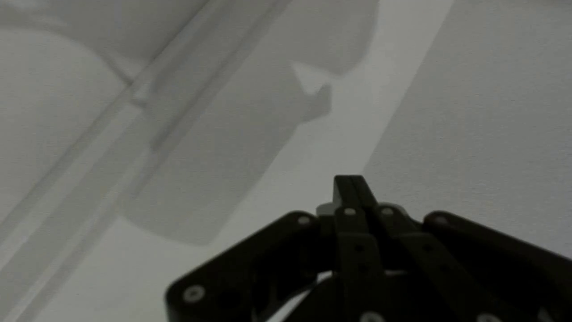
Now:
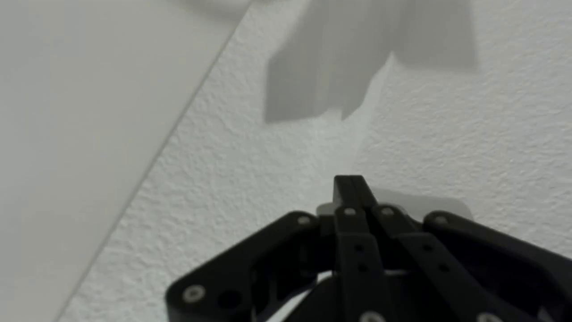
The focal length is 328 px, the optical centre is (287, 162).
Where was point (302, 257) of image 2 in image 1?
on the gripper
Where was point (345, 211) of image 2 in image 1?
on the gripper
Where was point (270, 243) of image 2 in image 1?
on the gripper
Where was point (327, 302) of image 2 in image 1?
on the gripper
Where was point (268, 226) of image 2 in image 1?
on the gripper
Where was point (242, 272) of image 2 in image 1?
on the gripper
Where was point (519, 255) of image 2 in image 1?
on the gripper
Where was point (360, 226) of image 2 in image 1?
on the gripper
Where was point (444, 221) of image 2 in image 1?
on the gripper
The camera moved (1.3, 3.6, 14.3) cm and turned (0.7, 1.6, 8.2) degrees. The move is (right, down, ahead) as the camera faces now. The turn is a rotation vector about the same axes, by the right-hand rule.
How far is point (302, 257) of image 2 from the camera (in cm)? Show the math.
Match in image 1: it moves with the camera, so can't triangulate
Estimated depth ≈ 12.0 cm
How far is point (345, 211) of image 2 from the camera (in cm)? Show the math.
Match in image 1: it moves with the camera, so can't triangulate
Estimated depth ≈ 12.7 cm
